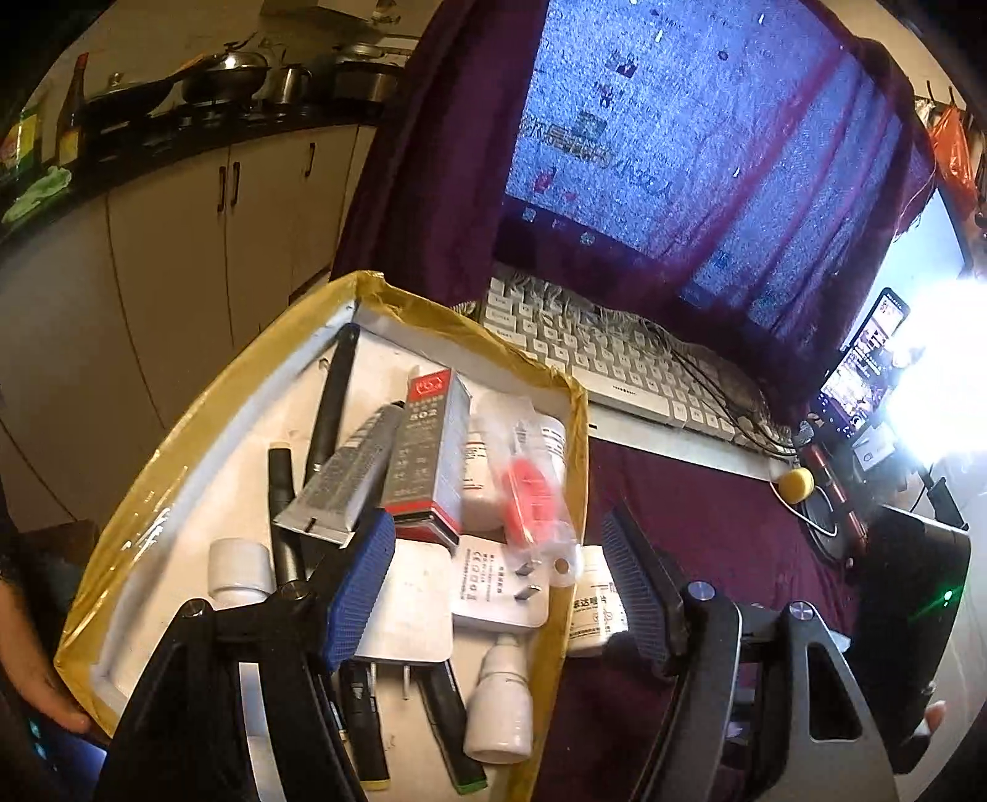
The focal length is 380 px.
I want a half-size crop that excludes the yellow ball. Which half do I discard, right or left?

Right

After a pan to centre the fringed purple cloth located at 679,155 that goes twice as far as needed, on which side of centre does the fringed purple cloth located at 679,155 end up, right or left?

Left

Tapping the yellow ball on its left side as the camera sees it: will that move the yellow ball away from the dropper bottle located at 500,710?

Yes

